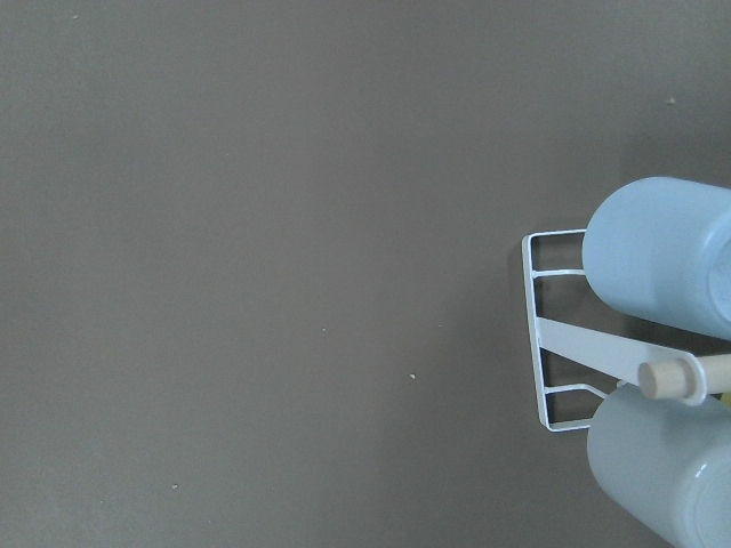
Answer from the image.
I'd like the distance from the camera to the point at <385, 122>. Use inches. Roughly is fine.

Looks like 16 in.

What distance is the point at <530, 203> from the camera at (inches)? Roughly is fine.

16 in, roughly.

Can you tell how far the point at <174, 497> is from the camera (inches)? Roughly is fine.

15 in.

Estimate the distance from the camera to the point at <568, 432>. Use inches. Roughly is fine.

Roughly 16 in from the viewpoint.

